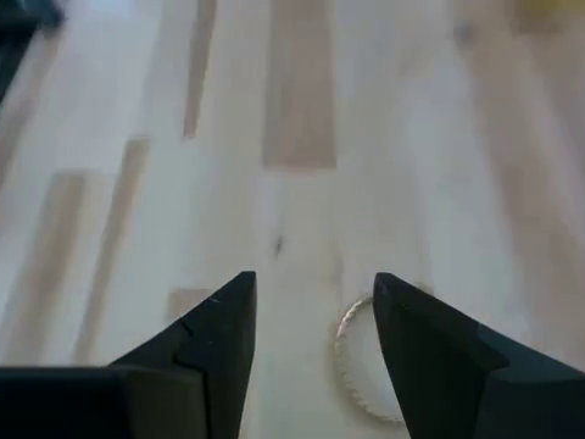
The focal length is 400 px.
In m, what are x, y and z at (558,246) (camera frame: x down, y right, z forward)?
(0.014, 0.140, 0.212)

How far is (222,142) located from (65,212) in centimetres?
10.5

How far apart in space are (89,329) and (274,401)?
101 mm

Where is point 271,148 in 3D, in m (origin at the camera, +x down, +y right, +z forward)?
(-0.045, -0.014, 0.249)

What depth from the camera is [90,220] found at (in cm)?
22.8

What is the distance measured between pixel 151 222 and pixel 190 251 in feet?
0.104

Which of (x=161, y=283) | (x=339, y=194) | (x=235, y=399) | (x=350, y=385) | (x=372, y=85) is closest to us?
(x=235, y=399)

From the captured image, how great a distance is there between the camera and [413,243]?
0.705 feet

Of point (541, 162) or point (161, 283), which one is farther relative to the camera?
point (541, 162)

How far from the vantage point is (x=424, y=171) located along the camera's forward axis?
23.7cm

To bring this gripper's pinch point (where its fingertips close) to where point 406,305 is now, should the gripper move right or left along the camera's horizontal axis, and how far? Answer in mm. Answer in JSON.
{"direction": "right", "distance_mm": 18}

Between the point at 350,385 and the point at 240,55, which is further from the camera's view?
the point at 240,55

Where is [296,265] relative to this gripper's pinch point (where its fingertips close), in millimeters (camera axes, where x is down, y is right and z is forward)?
(6, -4, 102)

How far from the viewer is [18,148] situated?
25.7 centimetres

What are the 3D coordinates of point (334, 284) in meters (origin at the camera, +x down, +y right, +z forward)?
(0.034, 0.021, 0.205)

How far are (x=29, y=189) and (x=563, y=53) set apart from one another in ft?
1.212

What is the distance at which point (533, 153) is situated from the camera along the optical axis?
24.1cm

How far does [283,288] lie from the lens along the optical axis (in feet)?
0.673

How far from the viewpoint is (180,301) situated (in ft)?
0.667

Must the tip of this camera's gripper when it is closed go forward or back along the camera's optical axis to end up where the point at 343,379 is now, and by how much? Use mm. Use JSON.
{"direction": "forward", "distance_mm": 73}

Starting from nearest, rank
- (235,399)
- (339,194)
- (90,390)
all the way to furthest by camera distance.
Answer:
(90,390), (235,399), (339,194)

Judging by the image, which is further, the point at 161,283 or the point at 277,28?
the point at 277,28

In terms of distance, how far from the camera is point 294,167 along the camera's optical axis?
0.241 m

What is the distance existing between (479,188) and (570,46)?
5.73 inches

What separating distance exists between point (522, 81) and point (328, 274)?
19.2 cm

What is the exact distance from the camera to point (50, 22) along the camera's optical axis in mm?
311

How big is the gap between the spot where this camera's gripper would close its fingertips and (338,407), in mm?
96
